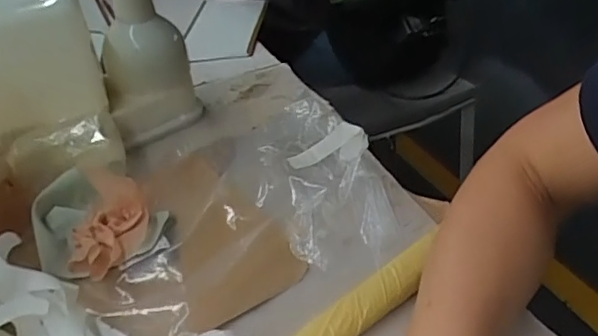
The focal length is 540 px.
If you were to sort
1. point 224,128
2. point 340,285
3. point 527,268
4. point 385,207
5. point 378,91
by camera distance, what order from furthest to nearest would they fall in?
1. point 378,91
2. point 224,128
3. point 385,207
4. point 340,285
5. point 527,268

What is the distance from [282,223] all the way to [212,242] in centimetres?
5.5

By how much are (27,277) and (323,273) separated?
19.5 cm

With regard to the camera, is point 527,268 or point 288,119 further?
point 288,119

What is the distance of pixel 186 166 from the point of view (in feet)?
1.741

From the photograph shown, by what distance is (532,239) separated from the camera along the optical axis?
0.316 metres

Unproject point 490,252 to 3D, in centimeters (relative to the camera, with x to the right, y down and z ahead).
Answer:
(11.0, 4.8, 31.1)

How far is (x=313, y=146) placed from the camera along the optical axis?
0.475 m

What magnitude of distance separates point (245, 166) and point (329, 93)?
1.876 ft

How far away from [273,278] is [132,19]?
359 millimetres

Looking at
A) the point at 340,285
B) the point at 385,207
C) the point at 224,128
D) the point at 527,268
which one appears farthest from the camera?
the point at 224,128

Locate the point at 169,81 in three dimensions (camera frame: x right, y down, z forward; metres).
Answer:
(-0.146, -0.097, 0.612)

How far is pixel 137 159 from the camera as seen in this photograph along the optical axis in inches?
22.07

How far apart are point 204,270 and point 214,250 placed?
0.018 metres

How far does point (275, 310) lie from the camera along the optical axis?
377 millimetres

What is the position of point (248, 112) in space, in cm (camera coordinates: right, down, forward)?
(-5.9, -6.5, 63.8)

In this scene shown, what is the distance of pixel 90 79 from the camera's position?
0.542 meters

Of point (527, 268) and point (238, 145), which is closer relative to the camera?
point (527, 268)

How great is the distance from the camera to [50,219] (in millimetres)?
460

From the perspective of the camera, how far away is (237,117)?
622 mm

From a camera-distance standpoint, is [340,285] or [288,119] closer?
[340,285]

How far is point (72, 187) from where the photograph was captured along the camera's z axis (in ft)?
1.506
